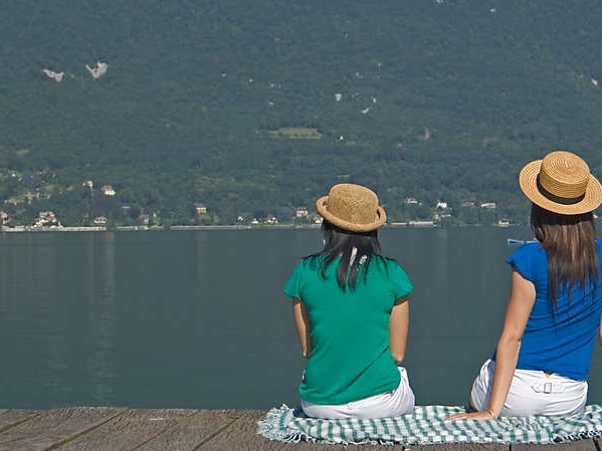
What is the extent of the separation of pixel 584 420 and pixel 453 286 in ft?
187

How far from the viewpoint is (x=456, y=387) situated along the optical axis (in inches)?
1192

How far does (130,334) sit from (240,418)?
3681cm

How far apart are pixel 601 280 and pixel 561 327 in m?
0.30

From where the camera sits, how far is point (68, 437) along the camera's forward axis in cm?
646

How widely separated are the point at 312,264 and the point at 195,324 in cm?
3940

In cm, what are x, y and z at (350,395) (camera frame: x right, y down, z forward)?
(24, 81, 667)

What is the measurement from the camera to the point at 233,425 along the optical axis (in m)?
6.76

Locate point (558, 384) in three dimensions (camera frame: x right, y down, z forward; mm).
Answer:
(1234, 762, 6673)

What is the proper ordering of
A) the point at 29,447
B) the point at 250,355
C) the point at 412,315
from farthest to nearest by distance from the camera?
the point at 412,315 → the point at 250,355 → the point at 29,447

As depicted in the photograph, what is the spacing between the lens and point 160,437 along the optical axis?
644cm

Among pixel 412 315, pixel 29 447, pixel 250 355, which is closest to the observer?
pixel 29 447

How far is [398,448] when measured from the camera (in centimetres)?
610

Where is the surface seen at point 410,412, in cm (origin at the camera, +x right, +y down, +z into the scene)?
(54, 92, 684)

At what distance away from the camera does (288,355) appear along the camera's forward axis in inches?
1464

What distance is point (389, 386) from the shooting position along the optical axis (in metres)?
6.72

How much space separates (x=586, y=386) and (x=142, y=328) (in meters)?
39.0

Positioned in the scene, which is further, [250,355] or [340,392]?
[250,355]

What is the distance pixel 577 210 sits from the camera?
631cm

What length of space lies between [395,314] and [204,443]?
1.15 meters

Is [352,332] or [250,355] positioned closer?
[352,332]

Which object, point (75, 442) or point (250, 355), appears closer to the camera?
point (75, 442)

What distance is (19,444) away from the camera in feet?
20.7
